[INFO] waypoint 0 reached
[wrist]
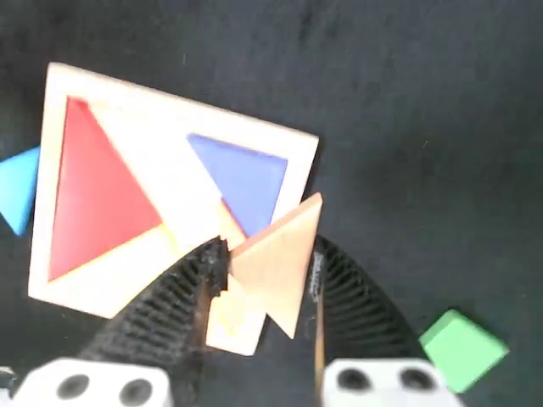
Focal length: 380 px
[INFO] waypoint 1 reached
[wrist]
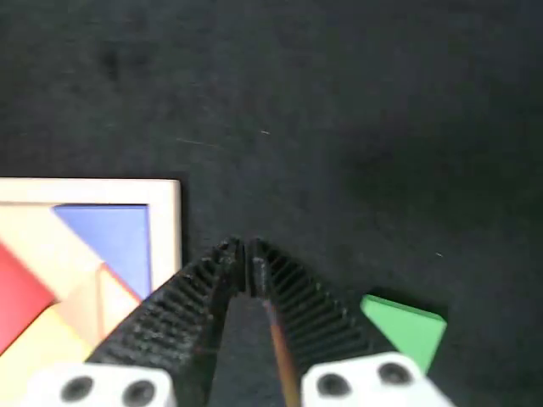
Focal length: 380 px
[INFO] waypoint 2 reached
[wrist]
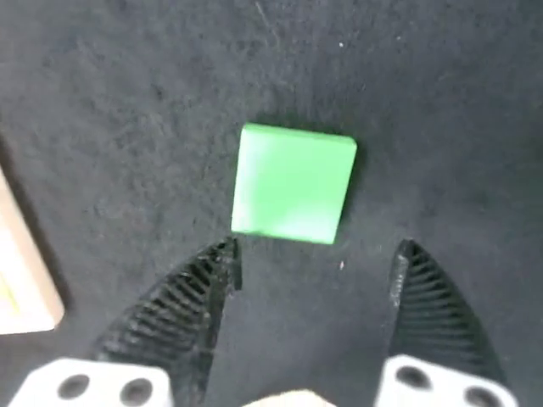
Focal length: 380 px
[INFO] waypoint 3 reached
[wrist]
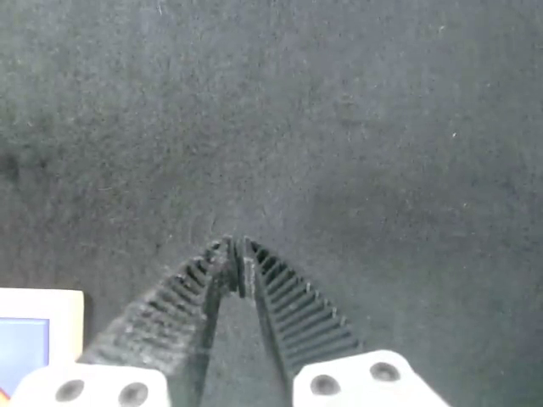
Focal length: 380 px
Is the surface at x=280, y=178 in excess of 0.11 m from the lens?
yes
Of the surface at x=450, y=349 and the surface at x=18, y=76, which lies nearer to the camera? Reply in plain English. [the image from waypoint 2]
The surface at x=450, y=349, it seems.
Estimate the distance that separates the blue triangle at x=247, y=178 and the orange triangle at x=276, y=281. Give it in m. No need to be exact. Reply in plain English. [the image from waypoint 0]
The distance is about 0.06 m.
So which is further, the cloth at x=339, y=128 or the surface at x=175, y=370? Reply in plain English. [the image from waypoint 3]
That's the cloth at x=339, y=128.
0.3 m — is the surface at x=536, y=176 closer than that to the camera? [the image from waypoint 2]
yes
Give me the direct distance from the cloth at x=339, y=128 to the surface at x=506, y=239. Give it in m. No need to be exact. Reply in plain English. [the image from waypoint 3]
Approximately 0.09 m.
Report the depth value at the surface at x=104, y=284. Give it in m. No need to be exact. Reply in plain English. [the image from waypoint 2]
0.16 m from the camera.
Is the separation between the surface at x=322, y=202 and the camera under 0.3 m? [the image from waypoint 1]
yes
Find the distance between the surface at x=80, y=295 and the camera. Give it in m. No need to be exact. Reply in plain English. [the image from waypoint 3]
Roughly 0.17 m from the viewpoint.
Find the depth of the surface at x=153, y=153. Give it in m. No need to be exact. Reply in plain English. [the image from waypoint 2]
Depth: 0.13 m.
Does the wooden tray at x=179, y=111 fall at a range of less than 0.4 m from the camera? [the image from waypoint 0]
yes
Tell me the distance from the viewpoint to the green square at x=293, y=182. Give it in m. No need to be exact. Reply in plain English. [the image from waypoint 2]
About 0.12 m.
